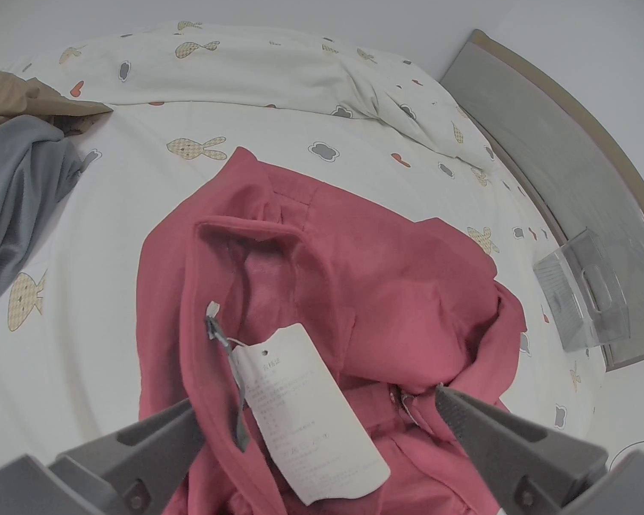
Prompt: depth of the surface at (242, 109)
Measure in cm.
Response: 33.0

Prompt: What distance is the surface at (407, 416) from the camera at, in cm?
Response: 13.0

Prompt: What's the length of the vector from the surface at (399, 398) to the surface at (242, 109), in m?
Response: 0.447

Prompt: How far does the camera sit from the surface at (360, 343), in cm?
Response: 13.5

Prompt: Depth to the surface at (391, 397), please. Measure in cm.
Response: 13.4

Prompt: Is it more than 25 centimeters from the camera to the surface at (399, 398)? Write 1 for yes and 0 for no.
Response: 0

